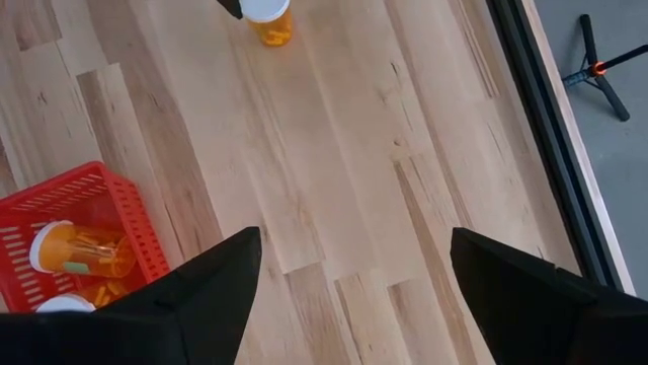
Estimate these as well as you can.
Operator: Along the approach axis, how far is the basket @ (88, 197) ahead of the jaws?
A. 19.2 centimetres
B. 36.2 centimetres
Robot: A
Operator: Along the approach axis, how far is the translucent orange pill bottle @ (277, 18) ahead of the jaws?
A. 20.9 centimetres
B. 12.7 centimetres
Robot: A
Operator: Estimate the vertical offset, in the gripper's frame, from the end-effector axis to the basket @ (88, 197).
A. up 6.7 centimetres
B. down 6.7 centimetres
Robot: B
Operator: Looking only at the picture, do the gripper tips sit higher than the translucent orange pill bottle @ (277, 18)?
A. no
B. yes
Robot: A
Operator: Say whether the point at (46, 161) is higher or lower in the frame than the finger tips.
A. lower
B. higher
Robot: B
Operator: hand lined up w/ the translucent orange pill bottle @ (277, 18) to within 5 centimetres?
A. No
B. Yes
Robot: A
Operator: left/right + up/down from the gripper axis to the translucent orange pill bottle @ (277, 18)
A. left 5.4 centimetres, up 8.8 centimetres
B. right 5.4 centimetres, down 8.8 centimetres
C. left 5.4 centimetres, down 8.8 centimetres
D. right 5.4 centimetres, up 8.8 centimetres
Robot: A
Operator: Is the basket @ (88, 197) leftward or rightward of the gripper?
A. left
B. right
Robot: A
